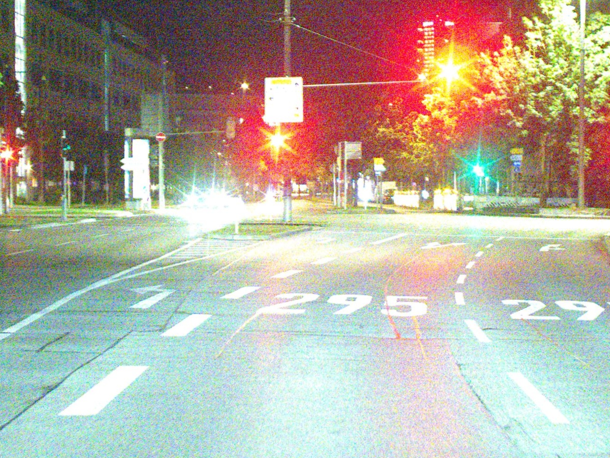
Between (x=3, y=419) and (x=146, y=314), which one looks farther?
(x=146, y=314)

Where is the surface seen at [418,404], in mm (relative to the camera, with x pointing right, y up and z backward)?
(835, -1289, -11949)

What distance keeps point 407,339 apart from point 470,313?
3889 millimetres

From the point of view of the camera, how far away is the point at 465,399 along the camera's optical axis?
486 inches

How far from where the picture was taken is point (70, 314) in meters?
19.1

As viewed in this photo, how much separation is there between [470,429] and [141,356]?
4.72 metres

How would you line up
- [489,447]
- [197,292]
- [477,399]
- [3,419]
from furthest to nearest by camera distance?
[197,292]
[477,399]
[3,419]
[489,447]

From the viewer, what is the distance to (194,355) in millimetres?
14940

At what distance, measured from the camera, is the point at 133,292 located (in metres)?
23.1

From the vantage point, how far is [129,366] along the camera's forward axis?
13869 millimetres

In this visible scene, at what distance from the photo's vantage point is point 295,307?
2124 centimetres

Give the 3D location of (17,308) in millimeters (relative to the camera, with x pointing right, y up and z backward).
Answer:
(-3535, -976, -19739)

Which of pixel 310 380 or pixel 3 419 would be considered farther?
pixel 310 380

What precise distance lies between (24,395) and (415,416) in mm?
2942

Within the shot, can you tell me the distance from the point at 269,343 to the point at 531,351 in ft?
8.55

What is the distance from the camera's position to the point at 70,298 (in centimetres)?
2166

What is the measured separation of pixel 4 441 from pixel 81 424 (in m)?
0.81

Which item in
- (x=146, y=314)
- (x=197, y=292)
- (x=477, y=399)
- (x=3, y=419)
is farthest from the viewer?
(x=197, y=292)

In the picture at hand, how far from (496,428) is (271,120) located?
53.1m

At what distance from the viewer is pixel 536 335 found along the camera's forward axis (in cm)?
1805

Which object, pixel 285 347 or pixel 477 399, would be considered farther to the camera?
pixel 285 347

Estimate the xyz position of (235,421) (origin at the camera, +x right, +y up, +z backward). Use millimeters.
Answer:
(-464, -1276, -10759)

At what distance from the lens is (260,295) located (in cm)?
2362
